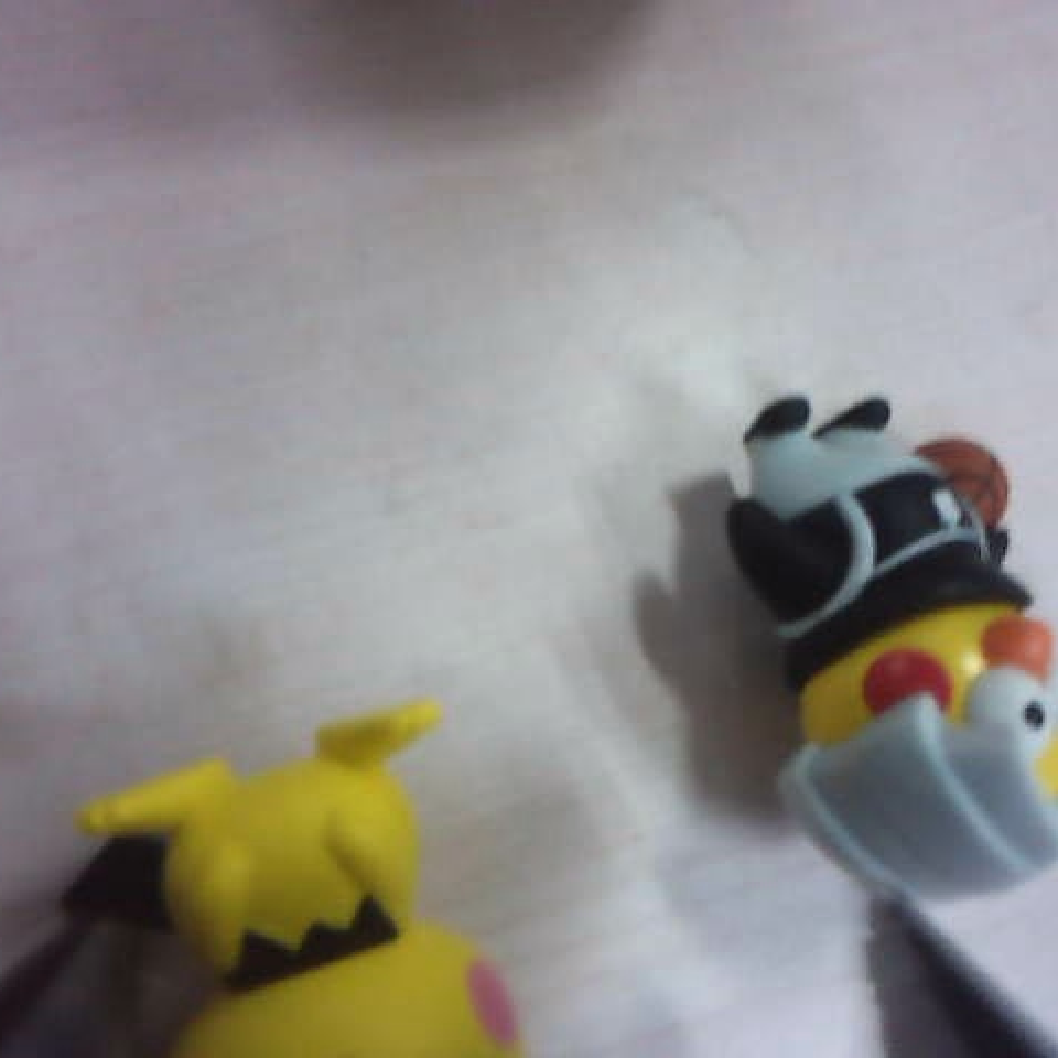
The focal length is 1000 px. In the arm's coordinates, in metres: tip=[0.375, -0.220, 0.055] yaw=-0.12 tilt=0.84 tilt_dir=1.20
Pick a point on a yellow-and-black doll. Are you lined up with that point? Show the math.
Yellow-and-black doll: pixel (314, 913)
Spot straight below the gripper: (487, 932)
Gap right in the picture: about -0.016 m
Gap up in the picture: about 0.002 m
Picture right, in the arm's axes = (cos(yaw), sin(yaw)) = (cos(-0.12), sin(-0.12)) = (0.993, -0.120)
Picture up, in the arm's axes = (-sin(yaw), cos(yaw)) = (0.120, 0.993)
Move = gap right * picture right + gap up * picture up = -0.016 * (0.993, -0.120) + 0.002 * (0.120, 0.993) = (-0.016, 0.004) m
Target = tip + move = (0.375, -0.220) + (-0.016, 0.004) = (0.359, -0.216) m
Length of the move = sqrt((-0.016)^2 + 0.004^2) = 0.016 m
Lined up (within 0.02 m)? 0.016 < 0.02, so yes
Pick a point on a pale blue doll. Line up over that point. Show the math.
Pale blue doll: pixel (920, 664)
Spot straight below the gripper: (487, 932)
Gap right in the picture: about 0.042 m
Gap up in the picture: about 0.027 m
Picture right, in the arm's axes = (cos(yaw), sin(yaw)) = (cos(-0.12), sin(-0.12)) = (0.993, -0.120)
Picture up, in the arm's axes = (-sin(yaw), cos(yaw)) = (0.120, 0.993)
Move = gap right * picture right + gap up * picture up = 0.042 * (0.993, -0.120) + 0.027 * (0.120, 0.993) = (0.045, 0.022) m
Target = tip + move = (0.375, -0.220) + (0.045, 0.022) = (0.420, -0.198) m
Length of the move = sqrt(0.045^2 + 0.022^2) = 0.050 m
Lined up already (within 0.02 m)? 0.050 >= 0.02, so no
